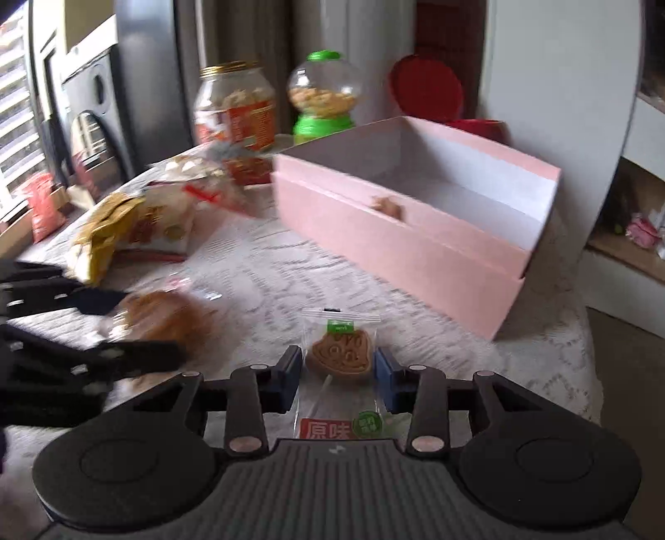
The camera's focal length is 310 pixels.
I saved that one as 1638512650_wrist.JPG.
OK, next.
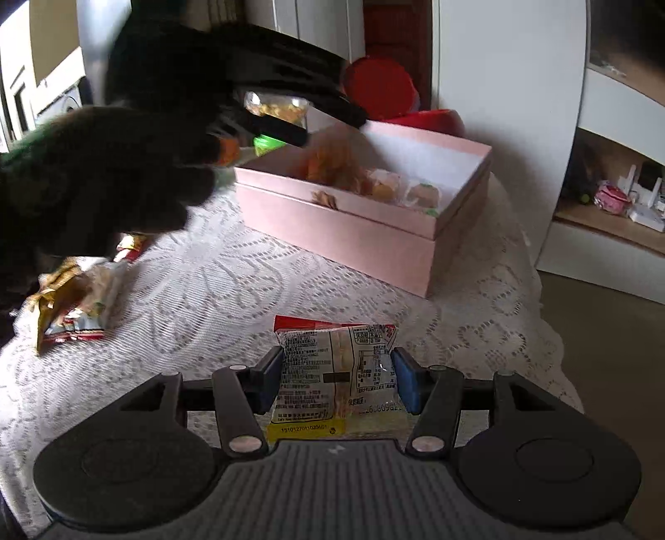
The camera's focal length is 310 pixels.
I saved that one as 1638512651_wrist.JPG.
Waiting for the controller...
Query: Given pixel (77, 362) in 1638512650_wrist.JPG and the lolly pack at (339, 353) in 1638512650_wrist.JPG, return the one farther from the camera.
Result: The lolly pack at (339, 353) in 1638512650_wrist.JPG.
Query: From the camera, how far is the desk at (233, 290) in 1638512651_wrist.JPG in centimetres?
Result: Roughly 23.7 cm.
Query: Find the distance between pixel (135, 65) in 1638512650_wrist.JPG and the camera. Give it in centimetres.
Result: Roughly 55.4 cm.
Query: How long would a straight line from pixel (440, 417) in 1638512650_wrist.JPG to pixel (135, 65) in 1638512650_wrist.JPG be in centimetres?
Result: Roughly 97.9 cm.
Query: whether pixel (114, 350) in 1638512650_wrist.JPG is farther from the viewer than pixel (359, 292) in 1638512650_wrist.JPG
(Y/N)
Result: N.
